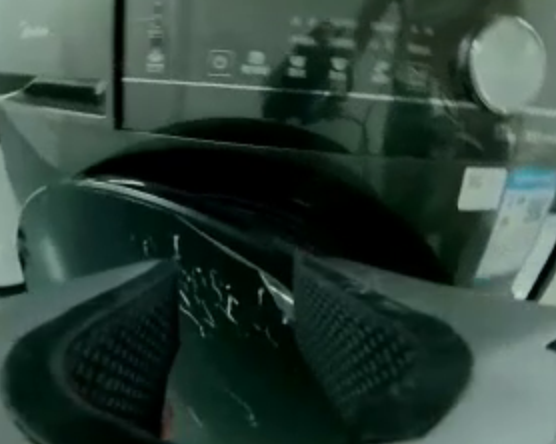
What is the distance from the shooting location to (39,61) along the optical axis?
206mm

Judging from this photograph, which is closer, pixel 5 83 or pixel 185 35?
pixel 185 35

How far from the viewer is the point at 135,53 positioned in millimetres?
193

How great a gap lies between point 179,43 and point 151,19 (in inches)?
1.22

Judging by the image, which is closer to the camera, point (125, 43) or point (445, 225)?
point (125, 43)

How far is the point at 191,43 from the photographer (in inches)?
7.32

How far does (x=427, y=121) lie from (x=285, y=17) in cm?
12.8

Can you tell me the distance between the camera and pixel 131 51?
0.631 feet

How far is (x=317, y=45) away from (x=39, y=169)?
0.316m

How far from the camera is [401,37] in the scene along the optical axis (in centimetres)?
17.5

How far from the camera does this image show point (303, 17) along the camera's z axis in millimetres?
172

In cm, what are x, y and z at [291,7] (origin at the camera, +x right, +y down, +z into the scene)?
(1.3, -14.1, 16.8)

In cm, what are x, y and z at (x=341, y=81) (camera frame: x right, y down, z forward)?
(4.6, -9.5, 19.4)

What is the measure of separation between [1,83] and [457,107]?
448mm

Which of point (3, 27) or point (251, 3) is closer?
point (251, 3)

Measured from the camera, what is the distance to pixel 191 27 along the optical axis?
0.180 meters

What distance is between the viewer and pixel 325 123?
21.0cm

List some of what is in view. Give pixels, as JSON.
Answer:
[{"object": "door glass", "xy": [217, 249]}]
